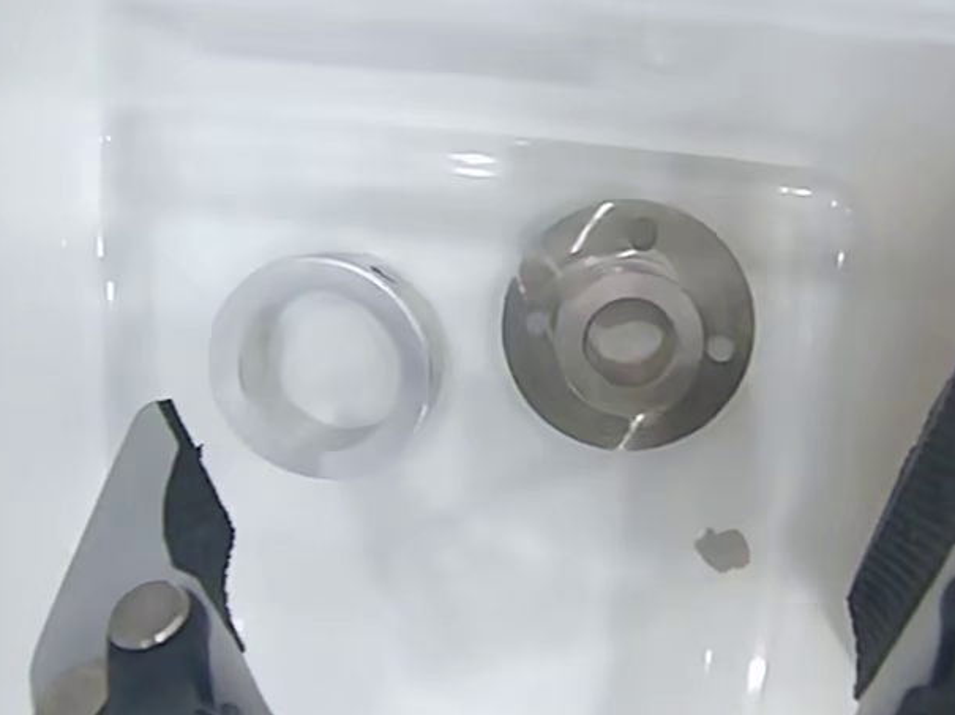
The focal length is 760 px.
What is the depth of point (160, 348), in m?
0.19
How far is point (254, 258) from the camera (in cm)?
18.4
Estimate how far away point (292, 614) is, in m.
0.20
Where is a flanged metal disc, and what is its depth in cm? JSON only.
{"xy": [625, 305], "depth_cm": 18.3}
